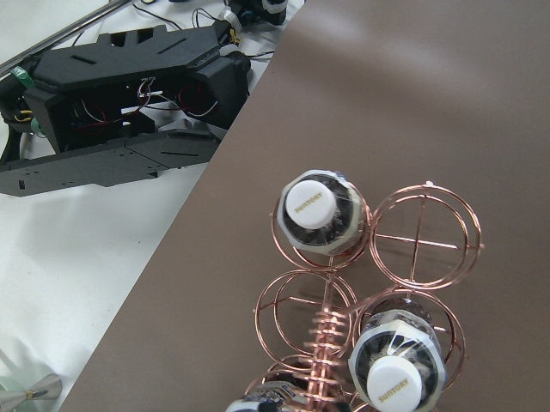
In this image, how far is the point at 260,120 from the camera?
1.680 ft

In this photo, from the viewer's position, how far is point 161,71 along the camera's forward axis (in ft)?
1.634

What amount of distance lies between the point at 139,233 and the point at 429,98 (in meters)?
0.466

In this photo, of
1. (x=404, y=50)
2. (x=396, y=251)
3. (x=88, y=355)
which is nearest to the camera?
(x=396, y=251)

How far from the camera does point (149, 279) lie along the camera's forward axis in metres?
0.515

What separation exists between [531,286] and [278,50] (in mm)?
404

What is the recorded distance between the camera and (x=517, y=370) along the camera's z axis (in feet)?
1.326

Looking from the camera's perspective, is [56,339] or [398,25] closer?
[398,25]

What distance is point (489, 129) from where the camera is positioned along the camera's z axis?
0.445 meters

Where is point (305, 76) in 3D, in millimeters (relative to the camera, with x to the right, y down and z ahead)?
(38, -167, 507)

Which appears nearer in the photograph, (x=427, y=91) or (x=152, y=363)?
(x=427, y=91)

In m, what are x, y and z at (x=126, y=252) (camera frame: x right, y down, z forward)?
(-0.238, 0.071, 0.641)

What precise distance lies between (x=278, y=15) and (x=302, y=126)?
0.746 ft

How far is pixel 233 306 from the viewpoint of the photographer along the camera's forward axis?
484 mm

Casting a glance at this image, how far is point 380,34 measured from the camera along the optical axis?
492mm

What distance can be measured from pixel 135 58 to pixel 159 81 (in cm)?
5.0

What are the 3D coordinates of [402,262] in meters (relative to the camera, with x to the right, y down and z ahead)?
(0.142, 0.060, 0.448)

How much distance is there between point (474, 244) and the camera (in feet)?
1.415

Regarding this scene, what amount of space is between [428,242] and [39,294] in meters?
0.619

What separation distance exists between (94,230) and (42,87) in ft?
0.824

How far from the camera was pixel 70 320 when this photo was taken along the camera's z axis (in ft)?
2.123

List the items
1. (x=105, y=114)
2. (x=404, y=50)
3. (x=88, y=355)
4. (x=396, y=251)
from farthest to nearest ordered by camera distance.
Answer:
(x=88, y=355)
(x=105, y=114)
(x=404, y=50)
(x=396, y=251)
